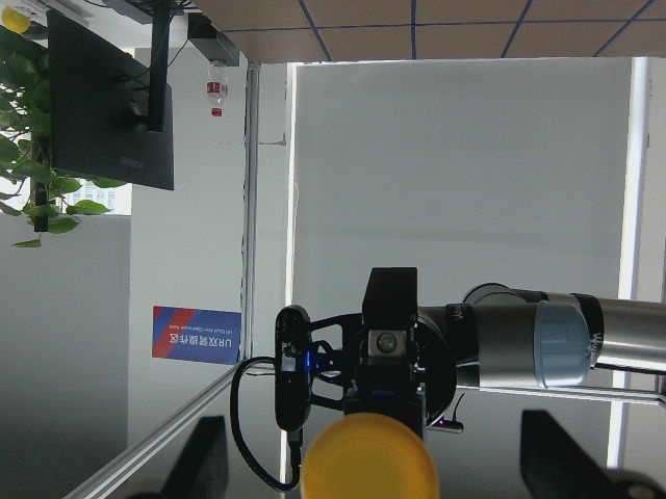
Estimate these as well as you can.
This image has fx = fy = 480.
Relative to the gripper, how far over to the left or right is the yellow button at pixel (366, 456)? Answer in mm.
1 millimeter left

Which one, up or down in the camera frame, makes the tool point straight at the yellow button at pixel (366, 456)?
down

